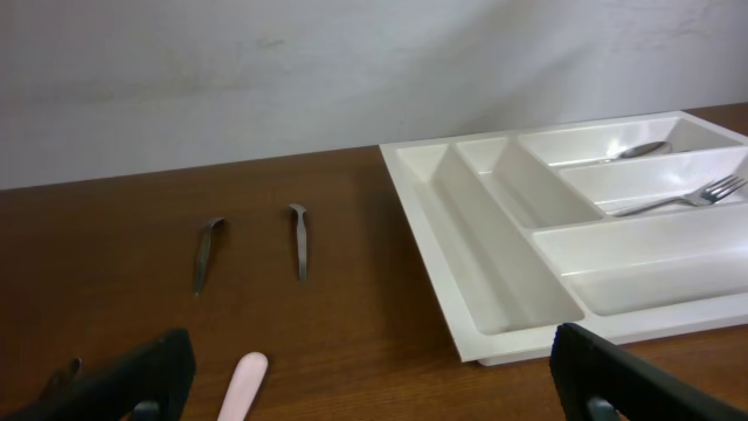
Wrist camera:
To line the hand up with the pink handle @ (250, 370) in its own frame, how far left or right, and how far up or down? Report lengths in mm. Left: 90 millimeters, then down: 152 millimeters.
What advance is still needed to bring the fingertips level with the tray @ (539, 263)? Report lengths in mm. 181 millimeters.
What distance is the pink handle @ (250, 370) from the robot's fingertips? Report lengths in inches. 9 inches.
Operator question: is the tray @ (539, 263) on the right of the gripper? Yes.
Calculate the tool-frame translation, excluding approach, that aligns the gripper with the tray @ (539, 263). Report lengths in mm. Right: 130 millimeters, then down: 97 millimeters.
